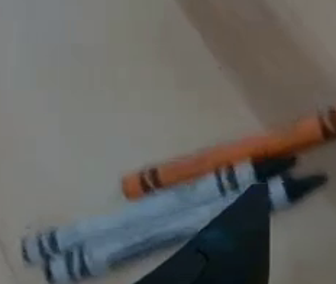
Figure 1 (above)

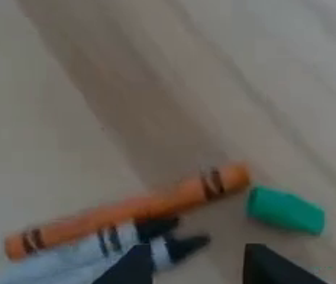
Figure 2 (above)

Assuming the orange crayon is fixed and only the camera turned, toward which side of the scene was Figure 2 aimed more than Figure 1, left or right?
Right.
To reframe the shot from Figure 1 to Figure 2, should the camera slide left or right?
Right.
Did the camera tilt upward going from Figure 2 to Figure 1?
No.
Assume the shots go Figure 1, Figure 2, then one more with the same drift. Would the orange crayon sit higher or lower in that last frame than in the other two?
Lower.
